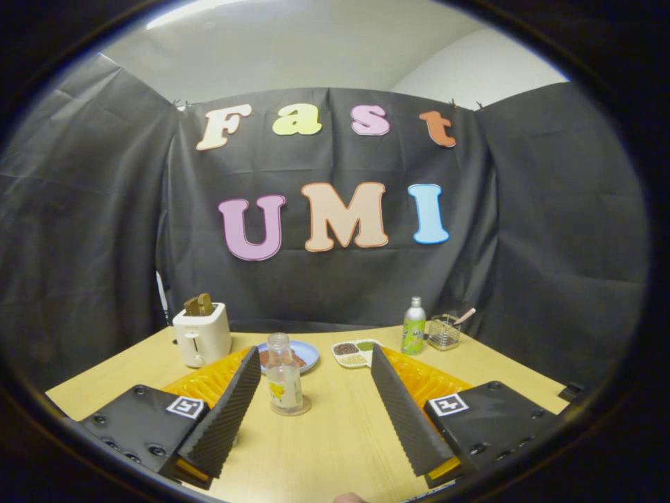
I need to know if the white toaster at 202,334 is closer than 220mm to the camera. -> no
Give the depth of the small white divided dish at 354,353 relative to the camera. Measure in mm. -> 590
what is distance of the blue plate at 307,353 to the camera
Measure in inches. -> 23
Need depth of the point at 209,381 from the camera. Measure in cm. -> 8
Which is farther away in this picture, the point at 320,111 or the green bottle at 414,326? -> point at 320,111
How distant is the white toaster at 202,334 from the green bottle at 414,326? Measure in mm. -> 549
